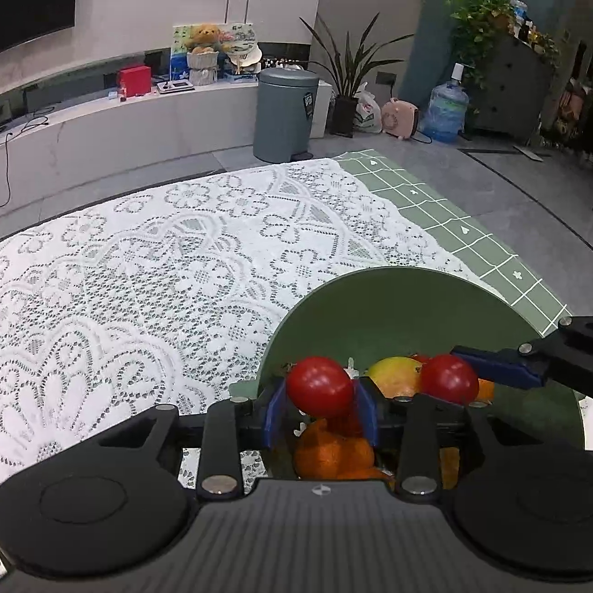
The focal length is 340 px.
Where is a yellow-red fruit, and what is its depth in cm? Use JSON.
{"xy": [394, 377], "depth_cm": 19.2}
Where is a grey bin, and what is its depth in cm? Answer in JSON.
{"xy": [286, 114], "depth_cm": 121.6}
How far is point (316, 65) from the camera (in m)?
1.514
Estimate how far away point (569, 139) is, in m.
3.372
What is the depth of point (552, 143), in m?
3.080
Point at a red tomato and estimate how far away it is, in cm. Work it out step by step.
Position in the image: (319, 387)
Edge pixels: (319, 356), (319, 418)
Size in the image = 418 − 356 = 62 px
Actual size ≈ 2.8 cm
Depth = focal length × actual size ÷ size in the image = 340 × 2.8 ÷ 62 = 15.4 cm
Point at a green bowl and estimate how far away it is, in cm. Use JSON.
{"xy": [392, 315], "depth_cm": 23.6}
